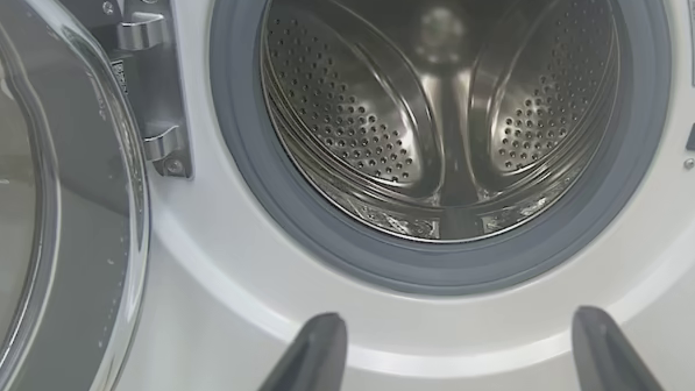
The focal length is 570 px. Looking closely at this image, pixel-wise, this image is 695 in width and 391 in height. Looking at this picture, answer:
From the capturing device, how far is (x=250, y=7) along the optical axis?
0.394 m

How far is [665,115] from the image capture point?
0.392 meters

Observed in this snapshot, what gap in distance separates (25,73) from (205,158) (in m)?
0.160

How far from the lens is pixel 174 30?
40.6 centimetres

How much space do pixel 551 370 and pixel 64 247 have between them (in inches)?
15.26

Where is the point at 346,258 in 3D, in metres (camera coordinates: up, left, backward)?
(-0.052, 0.000, -0.480)

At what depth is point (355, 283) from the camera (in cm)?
49.1

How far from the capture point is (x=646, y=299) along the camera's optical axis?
450 millimetres

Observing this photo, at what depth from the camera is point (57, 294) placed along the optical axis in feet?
1.132

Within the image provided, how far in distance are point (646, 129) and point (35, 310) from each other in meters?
0.402

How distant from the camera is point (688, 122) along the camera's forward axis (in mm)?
392

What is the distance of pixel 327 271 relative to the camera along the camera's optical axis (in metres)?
0.486

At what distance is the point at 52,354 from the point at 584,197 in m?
0.369

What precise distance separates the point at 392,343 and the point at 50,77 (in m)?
0.338

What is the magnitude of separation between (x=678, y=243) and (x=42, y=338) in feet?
1.452

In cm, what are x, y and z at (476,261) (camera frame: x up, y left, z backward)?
(-5.7, -11.0, -48.7)

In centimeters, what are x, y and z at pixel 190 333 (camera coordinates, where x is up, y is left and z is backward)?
(-11.6, 12.8, -51.5)

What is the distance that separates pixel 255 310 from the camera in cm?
50.4
